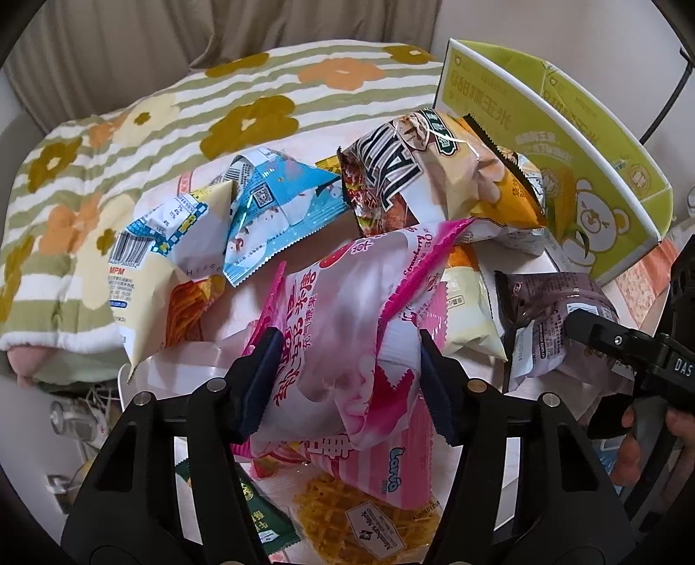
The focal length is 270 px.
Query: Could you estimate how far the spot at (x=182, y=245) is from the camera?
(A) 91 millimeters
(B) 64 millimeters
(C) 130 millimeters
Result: (C)
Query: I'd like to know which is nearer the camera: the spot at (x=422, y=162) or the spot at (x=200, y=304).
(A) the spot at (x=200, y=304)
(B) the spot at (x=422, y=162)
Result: (B)
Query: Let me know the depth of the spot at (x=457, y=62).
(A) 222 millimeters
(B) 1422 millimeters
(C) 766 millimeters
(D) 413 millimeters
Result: (A)
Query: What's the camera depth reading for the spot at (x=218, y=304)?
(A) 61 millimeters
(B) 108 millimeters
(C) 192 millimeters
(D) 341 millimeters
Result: (C)
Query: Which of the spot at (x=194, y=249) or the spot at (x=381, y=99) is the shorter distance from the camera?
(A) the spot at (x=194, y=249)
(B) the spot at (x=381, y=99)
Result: (A)
